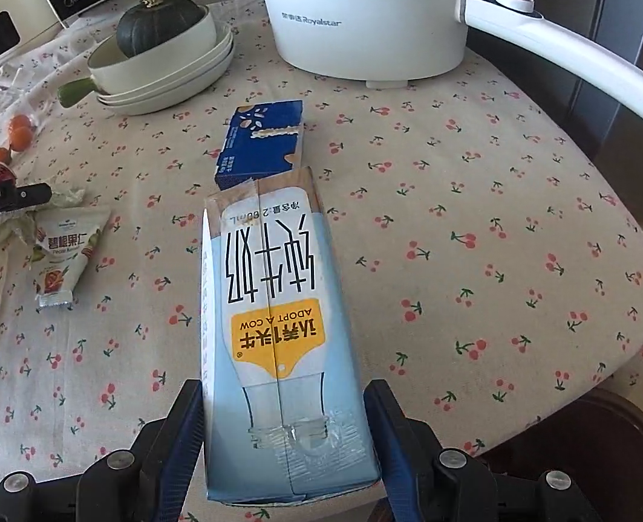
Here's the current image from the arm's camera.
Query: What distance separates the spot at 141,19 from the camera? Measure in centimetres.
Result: About 29.6 centimetres from the camera.
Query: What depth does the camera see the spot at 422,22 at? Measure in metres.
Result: Roughly 0.275 metres.
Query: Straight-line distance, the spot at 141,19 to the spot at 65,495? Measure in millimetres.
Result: Around 412 millimetres, point to point.
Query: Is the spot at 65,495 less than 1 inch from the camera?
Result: No.
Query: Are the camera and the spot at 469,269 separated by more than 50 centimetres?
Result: No.
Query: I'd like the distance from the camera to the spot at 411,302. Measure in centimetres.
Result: 20.9 centimetres from the camera.
